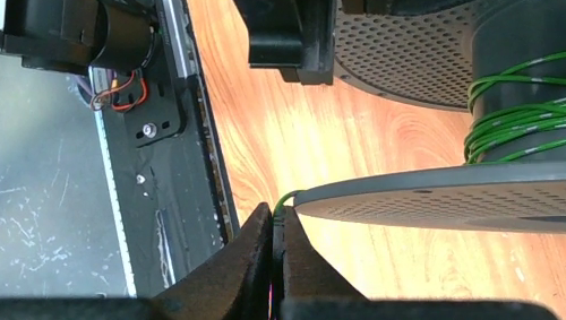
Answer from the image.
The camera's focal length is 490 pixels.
What's the range from the camera to the surface at [194, 212]? [centimeters] Return JSON.
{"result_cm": 45.6}

How far into the scene is the surface at [171, 206], counting from the camera? [centimeters] Return JSON.
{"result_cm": 46.9}

Farther one, the surface at [422, 2] or the surface at [237, 147]? Return JSON.
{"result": "surface at [237, 147]"}

